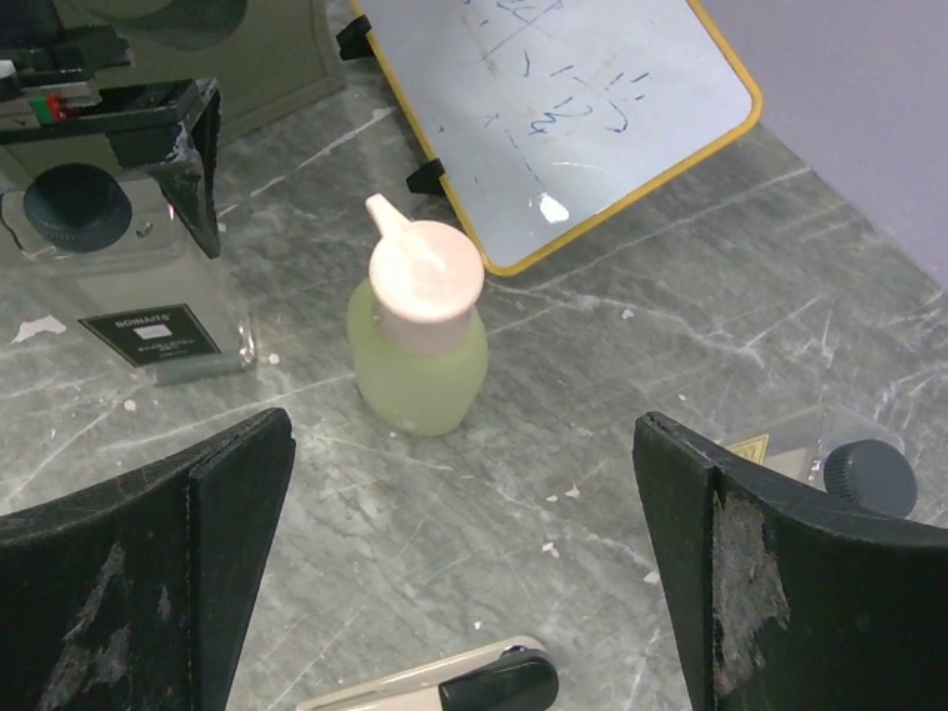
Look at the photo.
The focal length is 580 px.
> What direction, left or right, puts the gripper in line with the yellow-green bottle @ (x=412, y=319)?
left
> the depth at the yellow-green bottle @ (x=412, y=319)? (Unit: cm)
23.7
